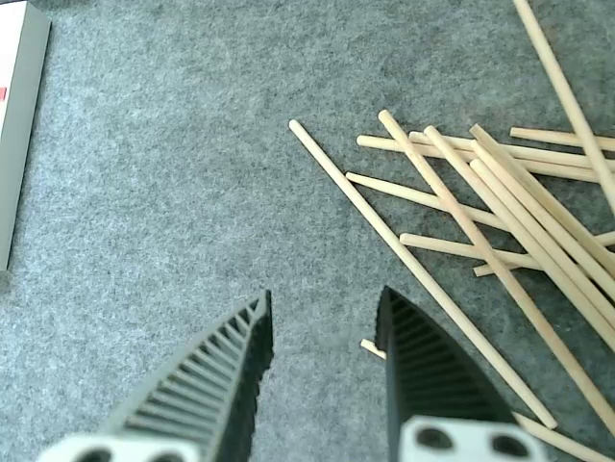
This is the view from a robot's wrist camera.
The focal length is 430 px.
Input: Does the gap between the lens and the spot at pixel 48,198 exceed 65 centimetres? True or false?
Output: false
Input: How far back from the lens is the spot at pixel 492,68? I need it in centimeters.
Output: 22.2 centimetres
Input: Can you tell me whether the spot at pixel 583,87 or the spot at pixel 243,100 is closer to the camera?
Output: the spot at pixel 583,87
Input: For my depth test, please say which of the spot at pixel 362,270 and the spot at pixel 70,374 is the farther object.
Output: the spot at pixel 70,374
